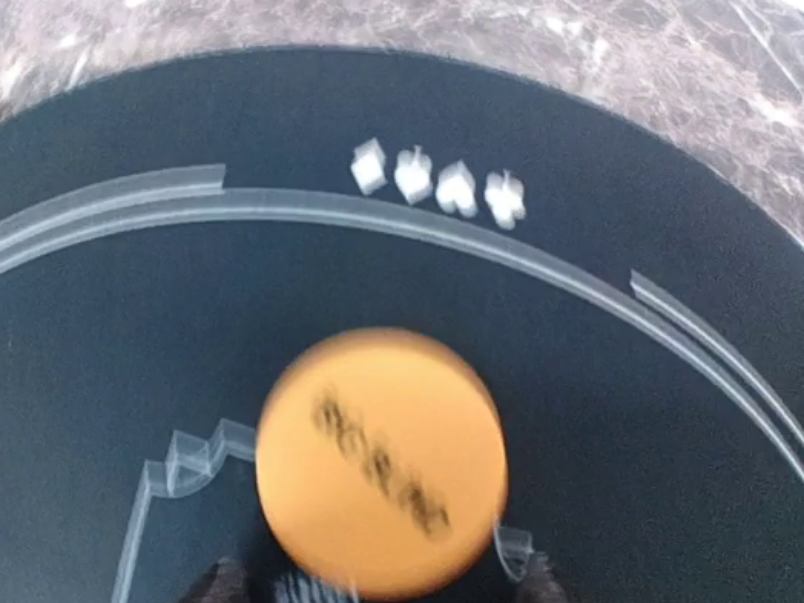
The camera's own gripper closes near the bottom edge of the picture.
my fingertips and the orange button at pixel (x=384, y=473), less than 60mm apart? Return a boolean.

true

